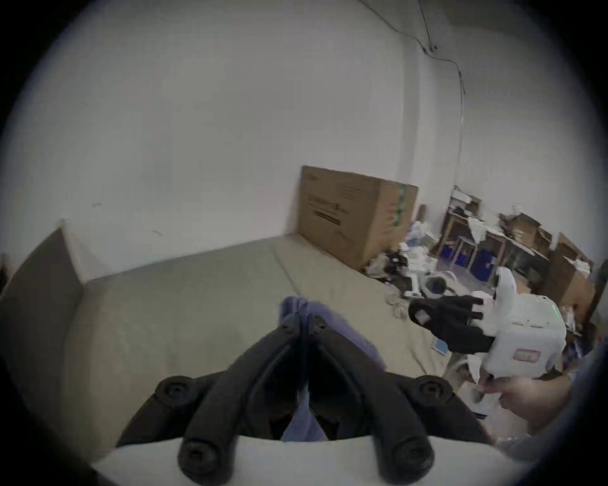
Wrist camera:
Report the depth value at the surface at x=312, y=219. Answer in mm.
about 1176mm
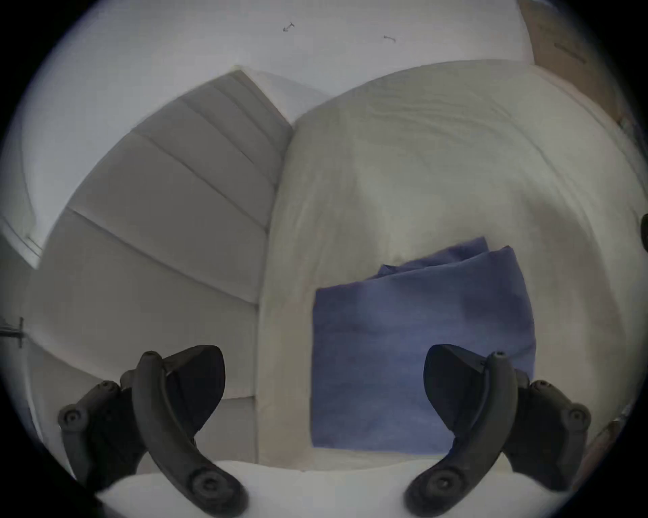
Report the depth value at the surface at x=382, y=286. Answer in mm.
about 207mm
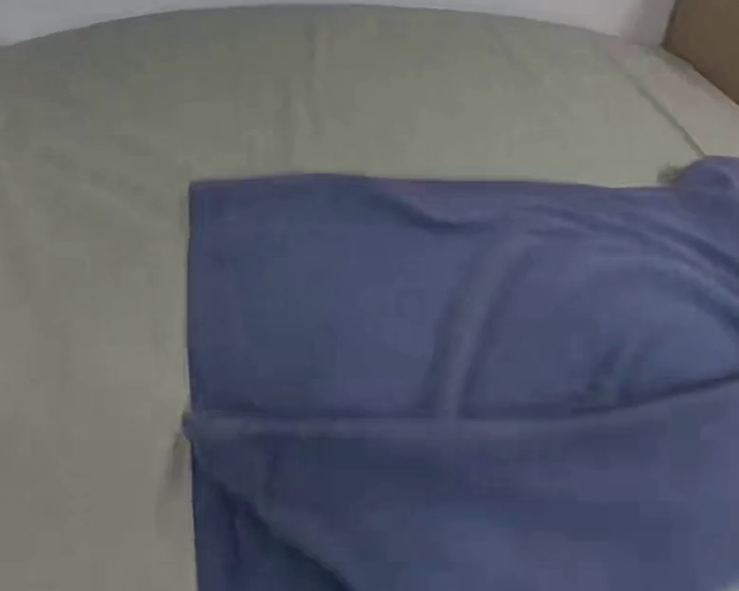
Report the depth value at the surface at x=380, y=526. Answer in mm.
about 231mm
